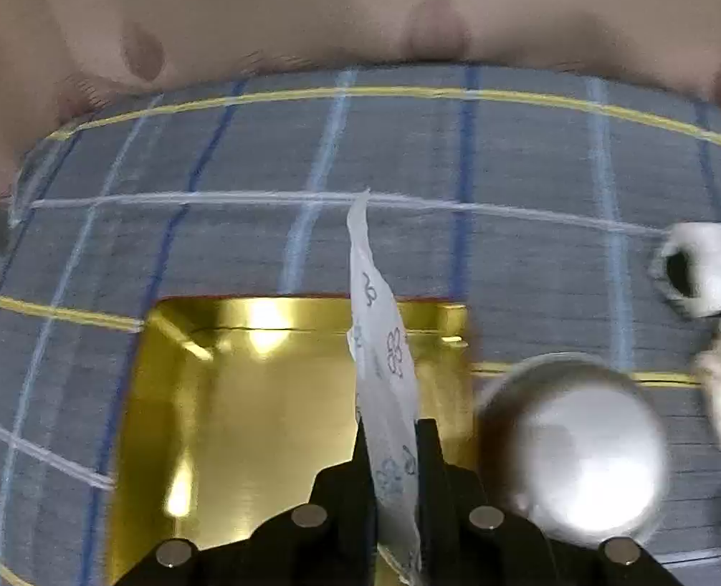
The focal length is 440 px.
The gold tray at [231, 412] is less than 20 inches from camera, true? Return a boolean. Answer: True
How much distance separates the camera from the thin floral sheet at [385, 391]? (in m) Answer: Roughly 0.099 meters.
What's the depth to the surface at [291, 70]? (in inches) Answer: Somewhere near 14.3 inches.
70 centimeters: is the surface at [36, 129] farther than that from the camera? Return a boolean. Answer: False
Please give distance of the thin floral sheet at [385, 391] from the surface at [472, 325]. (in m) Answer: Roughly 0.159 meters.
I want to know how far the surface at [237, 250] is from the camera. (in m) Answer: Somewhere near 0.292 meters.
